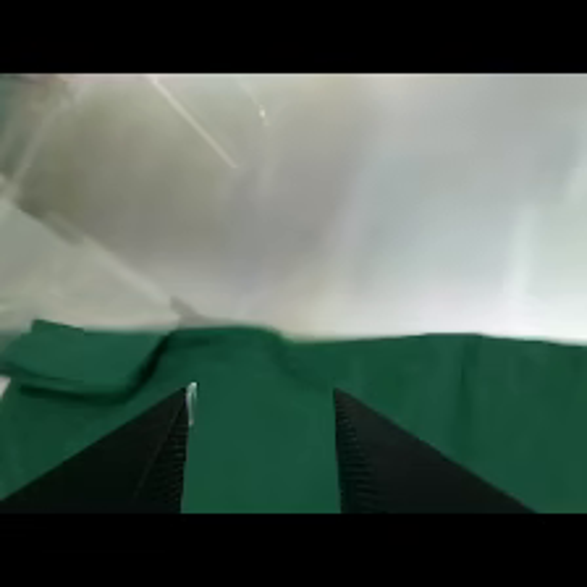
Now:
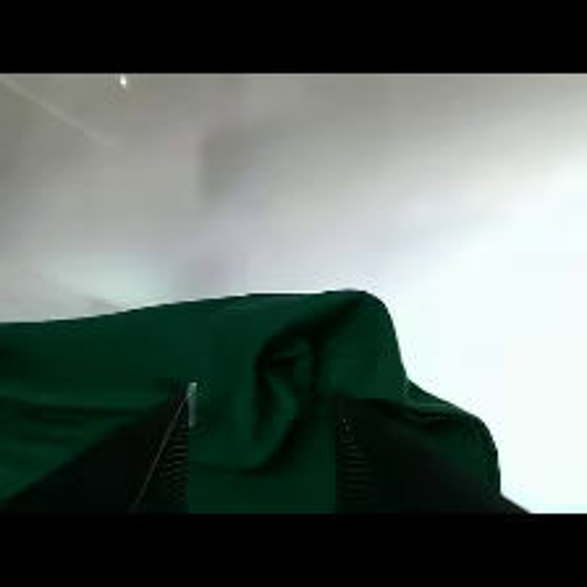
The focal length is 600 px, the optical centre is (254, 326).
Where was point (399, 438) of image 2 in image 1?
on the gripper
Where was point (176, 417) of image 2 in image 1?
on the gripper
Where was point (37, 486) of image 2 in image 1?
on the gripper
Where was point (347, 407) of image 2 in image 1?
on the gripper
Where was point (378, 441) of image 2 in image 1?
on the gripper
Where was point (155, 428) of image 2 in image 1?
on the gripper
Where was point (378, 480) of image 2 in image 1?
on the gripper
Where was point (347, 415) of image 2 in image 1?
on the gripper
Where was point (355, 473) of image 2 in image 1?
on the gripper
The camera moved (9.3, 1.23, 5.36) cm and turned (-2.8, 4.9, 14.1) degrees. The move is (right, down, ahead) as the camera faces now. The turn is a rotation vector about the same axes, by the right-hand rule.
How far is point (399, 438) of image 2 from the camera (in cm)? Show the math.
Match in image 1: it moves with the camera, so can't triangulate
Estimated depth ~ 15.7 cm
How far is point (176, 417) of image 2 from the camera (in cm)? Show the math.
Match in image 1: it moves with the camera, so can't triangulate
Estimated depth ~ 17.1 cm
